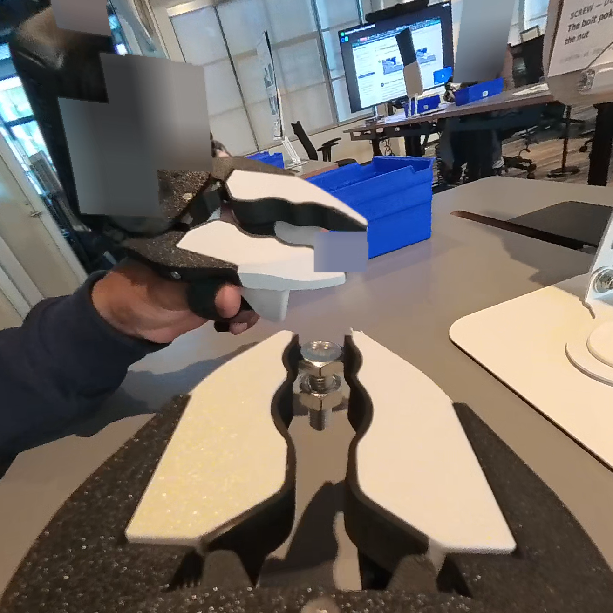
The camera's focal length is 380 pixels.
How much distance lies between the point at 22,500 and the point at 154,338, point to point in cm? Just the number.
15.5
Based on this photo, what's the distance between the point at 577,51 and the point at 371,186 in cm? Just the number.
23.7
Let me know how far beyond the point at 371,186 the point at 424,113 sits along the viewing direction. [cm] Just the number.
292.2
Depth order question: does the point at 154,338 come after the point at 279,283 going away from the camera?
yes
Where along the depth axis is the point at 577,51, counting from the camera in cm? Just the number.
28.3
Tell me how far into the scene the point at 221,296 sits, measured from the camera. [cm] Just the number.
21.7
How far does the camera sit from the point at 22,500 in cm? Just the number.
27.2
